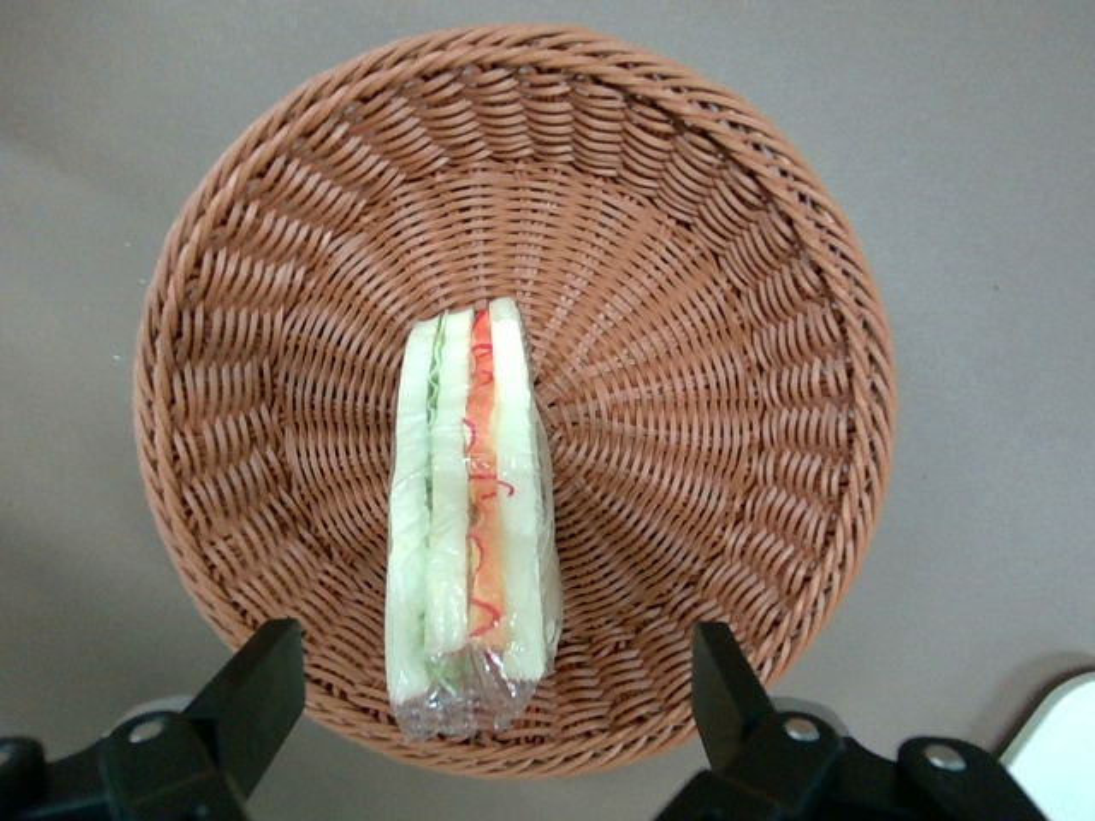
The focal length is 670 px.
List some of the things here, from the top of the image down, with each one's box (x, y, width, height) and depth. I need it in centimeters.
1. brown wicker basket: [135, 27, 760, 750]; 28.5 cm
2. wrapped sandwich: [385, 299, 176, 440]; 19.9 cm

